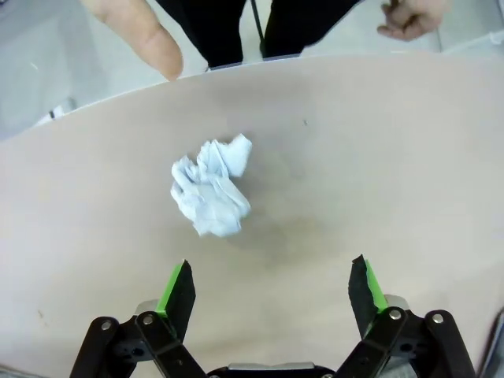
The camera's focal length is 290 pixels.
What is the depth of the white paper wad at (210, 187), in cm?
18.0
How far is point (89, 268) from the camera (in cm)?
20.1
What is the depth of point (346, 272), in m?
0.21
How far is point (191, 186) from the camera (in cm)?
16.6
